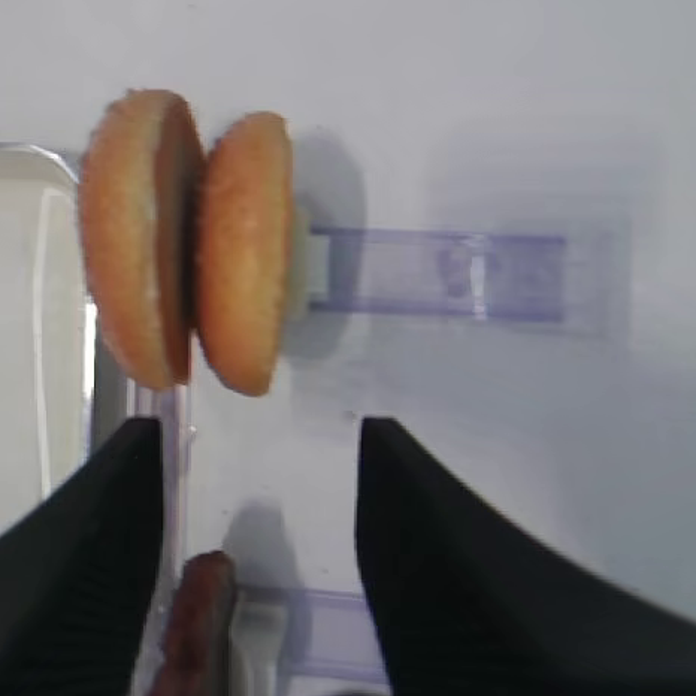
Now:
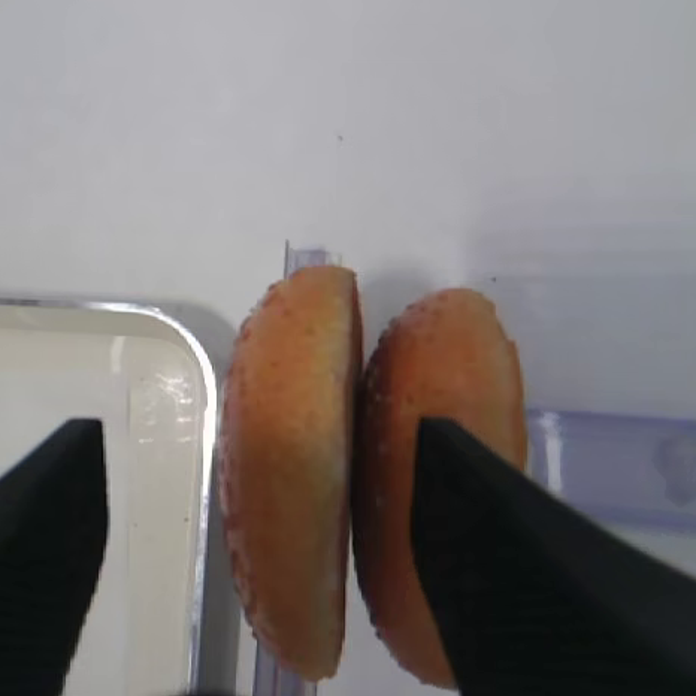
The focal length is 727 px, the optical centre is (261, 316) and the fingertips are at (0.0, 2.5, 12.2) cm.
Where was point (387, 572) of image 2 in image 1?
[210, 315]
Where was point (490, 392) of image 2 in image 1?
[269, 172]
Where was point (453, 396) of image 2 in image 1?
[243, 176]
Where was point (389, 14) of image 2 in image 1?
out of view
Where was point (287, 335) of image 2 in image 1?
[117, 124]
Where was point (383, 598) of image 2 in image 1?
[209, 342]
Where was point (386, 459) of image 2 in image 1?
[202, 229]
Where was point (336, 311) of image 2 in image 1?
[153, 108]
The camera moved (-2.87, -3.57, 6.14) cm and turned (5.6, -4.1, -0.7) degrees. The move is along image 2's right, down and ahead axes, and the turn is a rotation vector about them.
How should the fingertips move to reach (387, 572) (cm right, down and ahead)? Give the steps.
In image 1: (210, 315)
Lens distortion: small
With the camera's turn undone = (210, 315) rotated by (-5.6, 4.1, 0.7) degrees = (262, 386)
Disparity in y = 386 - 572 = -186 px
Pixels from centre = 386 - 316 = 70 px
Depth = (focal length * move down - pixels from centre * move ahead) / disparity = (727 * (-3.57) - 70 * 6.14) / (-186) = (-2595.39 - 429.8) / (-186) = -3025.19 / (-186) = 16.3 cm
Right of the camera = (x - centre x) * depth / focal length = (387 - 261) * 16.3 / 727 = 2.8 cm
Down from the camera = (y - centre y) * depth / focal length = (572 - 316) * 16.3 / 727 = 5.7 cm
Offset = (right, down, depth) - fingertips = (2.8, 5.7, 16.3) - (0.0, 2.5, 12.2) = (2.8, 3.2, 4.1) cm
Would closing now pinch that exact spot? no
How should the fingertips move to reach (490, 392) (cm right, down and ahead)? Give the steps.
In image 1: (269, 172)
Lens distortion: small
With the camera's turn undone = (269, 172) rotated by (-5.6, 4.1, 0.7) degrees = (322, 245)
Disparity in x = 322 - 490 = -168 px
Pixels from centre = 322 - 261 = 61 px
Depth = (focal length * move right - pixels from centre * move ahead) / disparity = (727 * (-2.87) - 61 * 6.14) / (-168) = (-2086.49 - 374.54) / (-168) = -2461.03 / (-168) = 14.6 cm
Right of the camera = (x - centre x) * depth / focal length = (490 - 261) * 14.6 / 727 = 4.6 cm
Down from the camera = (y - centre y) * depth / focal length = (392 - 316) * 14.6 / 727 = 1.5 cm
Offset = (right, down, depth) - fingertips = (4.6, 1.5, 14.6) - (0.0, 2.5, 12.2) = (4.6, -1.0, 2.4) cm
Would closing now pinch that exact spot? no
